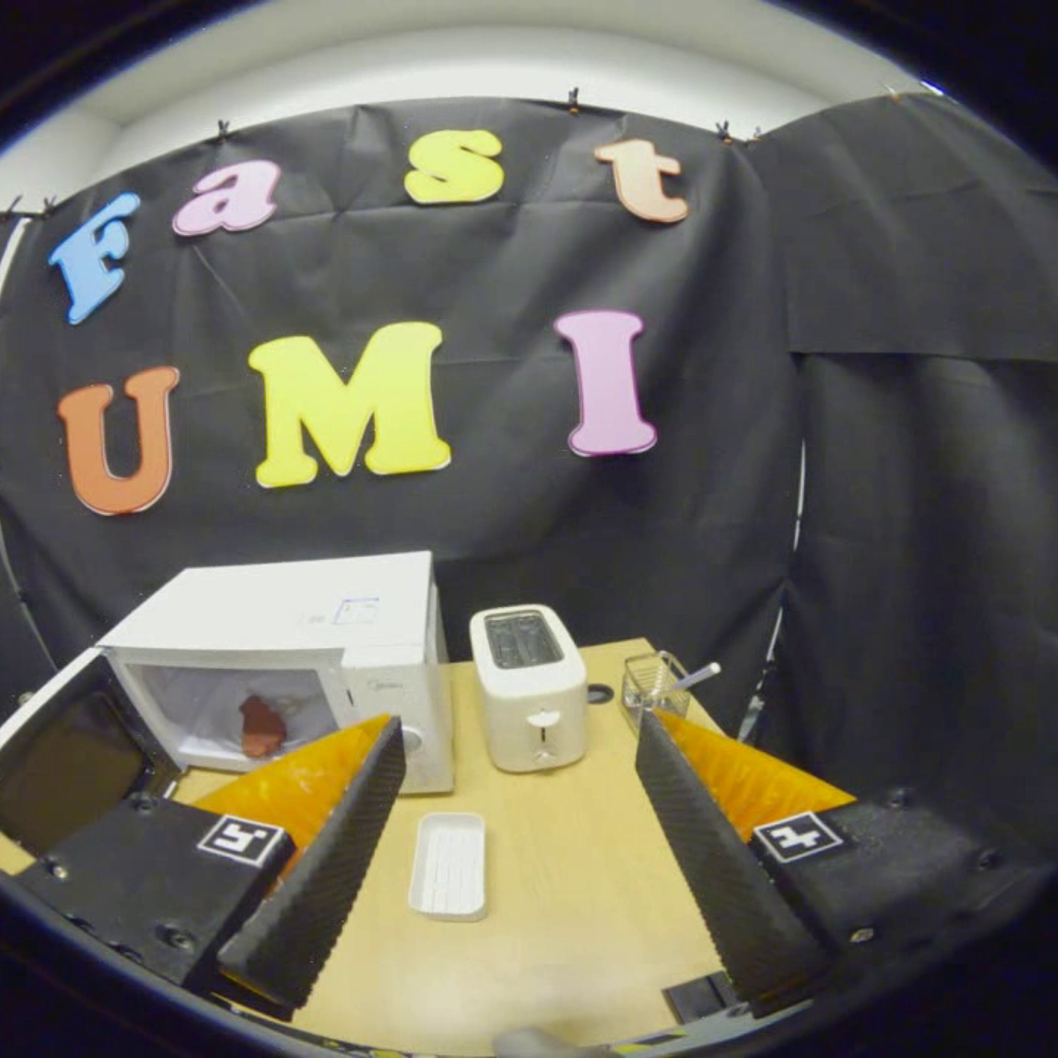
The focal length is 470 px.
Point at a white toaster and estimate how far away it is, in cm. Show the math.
Position in the image: (526, 684)
Edges: (480, 696), (586, 678)
Size in the image = sqrt((586 - 480)^2 + (696 - 678)^2) = 108 px
Physical size: about 12.5 cm
Distance from the camera = focal length * physical size / size in the image = 470 * 12.5 / 108 = 54.4 cm
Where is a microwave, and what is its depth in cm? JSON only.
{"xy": [291, 631], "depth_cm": 47.0}
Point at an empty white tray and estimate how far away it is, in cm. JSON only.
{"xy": [448, 863], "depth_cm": 39.0}
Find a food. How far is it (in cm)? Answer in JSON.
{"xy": [262, 723], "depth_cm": 56.1}
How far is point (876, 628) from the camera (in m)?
0.732
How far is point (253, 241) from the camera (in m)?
0.631
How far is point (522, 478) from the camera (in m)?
0.854
